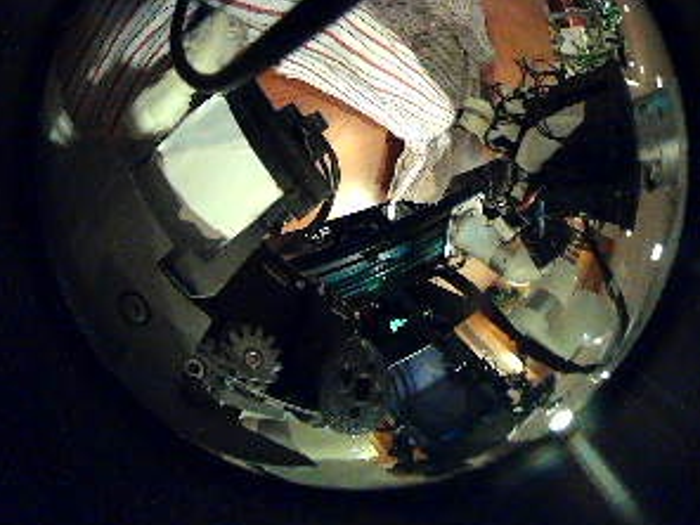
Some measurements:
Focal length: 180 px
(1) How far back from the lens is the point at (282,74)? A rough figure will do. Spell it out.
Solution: nine centimetres
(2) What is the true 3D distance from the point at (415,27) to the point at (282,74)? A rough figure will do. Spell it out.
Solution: sixteen centimetres
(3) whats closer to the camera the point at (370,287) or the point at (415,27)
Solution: the point at (415,27)
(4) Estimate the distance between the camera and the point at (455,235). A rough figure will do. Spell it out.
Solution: forty-one centimetres
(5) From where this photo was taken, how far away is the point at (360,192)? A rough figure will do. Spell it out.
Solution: twenty centimetres
